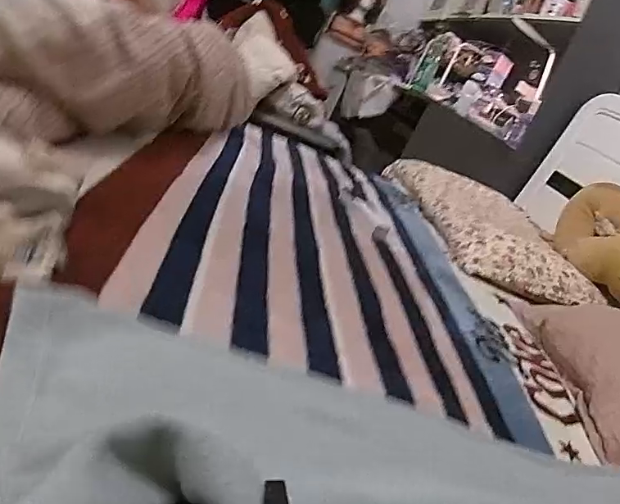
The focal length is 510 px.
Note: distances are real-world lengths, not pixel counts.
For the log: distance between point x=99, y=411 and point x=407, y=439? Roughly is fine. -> approx. 23cm
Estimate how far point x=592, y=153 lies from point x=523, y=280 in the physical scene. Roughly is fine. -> approx. 68cm
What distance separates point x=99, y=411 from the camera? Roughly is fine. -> approx. 24cm
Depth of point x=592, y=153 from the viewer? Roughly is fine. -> approx. 129cm
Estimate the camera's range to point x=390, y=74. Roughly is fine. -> approx. 258cm
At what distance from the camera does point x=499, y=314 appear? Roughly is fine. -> approx. 76cm
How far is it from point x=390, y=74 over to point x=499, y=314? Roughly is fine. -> approx. 211cm
